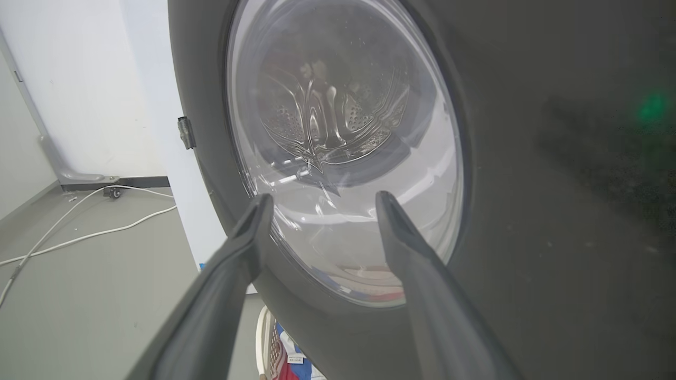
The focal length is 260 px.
farther from camera: pixel (x=287, y=344) than pixel (x=44, y=152)?
(A) Yes (B) No
(B) No
how far apart pixel (x=287, y=344) and pixel (x=121, y=180)
(A) 112.9in (B) 23.9in (C) 40.1in (D) 67.3in
(C) 40.1in
Compute the depth of pixel (x=83, y=120) in camera coordinates.
(A) 7.5in (B) 16.3in (C) 35.1in
(C) 35.1in
Checking: how far is pixel (x=90, y=248) from my camera right now?
(A) 30.3in (B) 20.3in (C) 13.7in
(A) 30.3in
